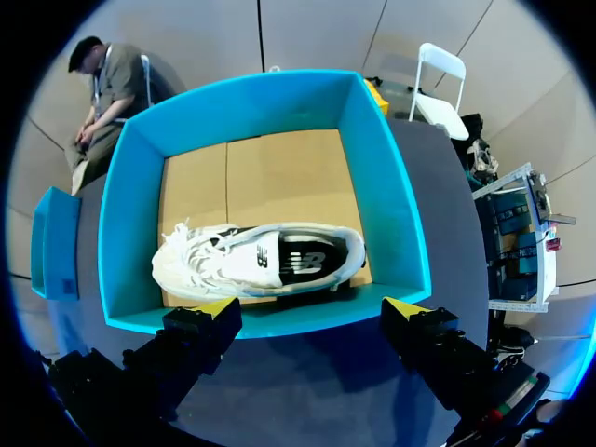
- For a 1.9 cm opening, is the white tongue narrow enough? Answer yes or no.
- no
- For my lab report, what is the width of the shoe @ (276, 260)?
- 6.8 cm
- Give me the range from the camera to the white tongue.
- 18.1 cm
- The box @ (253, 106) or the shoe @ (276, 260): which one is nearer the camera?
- the shoe
